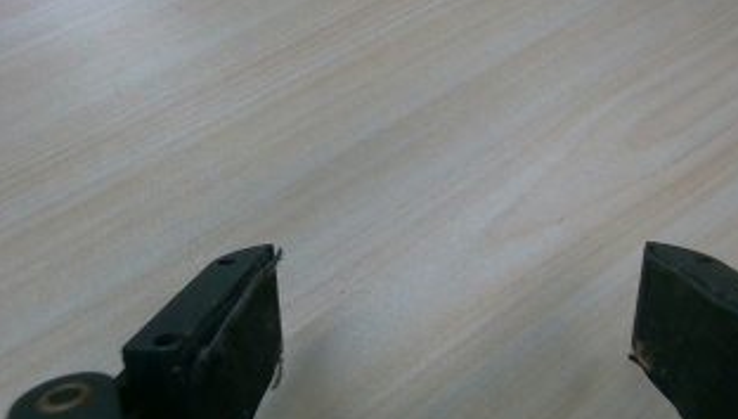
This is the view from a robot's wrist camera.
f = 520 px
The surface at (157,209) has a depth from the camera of 0.14 metres.
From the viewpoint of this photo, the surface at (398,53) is 0.16 metres away.
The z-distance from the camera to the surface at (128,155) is 0.14 metres.
